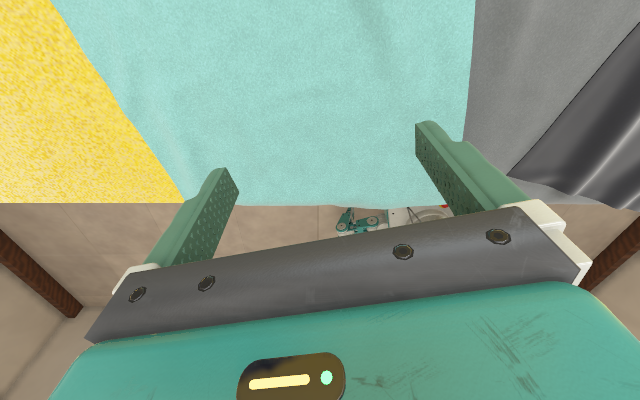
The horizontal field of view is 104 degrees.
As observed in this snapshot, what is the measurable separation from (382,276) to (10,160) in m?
0.499

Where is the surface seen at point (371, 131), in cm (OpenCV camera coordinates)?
(6.2, -8.2, 30.4)

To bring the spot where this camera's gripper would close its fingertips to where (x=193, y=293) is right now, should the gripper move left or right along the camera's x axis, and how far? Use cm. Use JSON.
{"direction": "left", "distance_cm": 3.2}

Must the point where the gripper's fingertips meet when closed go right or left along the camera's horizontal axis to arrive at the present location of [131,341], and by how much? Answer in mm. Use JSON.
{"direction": "left", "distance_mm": 43}

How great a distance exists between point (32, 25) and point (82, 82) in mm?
53

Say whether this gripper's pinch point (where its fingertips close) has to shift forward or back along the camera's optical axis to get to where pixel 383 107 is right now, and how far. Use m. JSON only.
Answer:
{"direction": "forward", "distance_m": 0.136}

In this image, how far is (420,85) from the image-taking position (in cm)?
27.1

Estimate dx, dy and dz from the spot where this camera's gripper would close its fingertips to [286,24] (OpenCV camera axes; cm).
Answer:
(-3.1, -14.2, 8.8)

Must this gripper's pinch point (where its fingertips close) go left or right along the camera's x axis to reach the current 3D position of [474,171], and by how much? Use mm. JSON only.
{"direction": "right", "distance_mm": 58}

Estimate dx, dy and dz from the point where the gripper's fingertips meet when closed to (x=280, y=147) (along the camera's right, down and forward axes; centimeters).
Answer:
(-4.9, -4.2, 16.5)

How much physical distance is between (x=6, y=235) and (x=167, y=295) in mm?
2233

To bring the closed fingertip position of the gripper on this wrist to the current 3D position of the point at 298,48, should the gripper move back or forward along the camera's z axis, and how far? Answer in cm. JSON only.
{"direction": "forward", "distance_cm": 10.0}

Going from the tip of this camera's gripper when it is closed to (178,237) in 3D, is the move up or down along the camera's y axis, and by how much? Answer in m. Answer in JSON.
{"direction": "down", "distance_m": 0.039}

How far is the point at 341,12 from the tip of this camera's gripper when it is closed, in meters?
0.171

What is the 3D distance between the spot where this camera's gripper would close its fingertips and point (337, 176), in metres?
0.193

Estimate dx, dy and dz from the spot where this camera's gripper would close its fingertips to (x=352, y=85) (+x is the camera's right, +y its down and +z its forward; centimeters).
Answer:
(3.5, -9.9, 12.1)

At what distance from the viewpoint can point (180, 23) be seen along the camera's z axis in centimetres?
23.7

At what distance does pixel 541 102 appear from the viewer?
0.939ft

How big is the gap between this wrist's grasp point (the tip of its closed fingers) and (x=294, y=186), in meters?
0.204

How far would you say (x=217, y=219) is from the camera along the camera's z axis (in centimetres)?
13.2
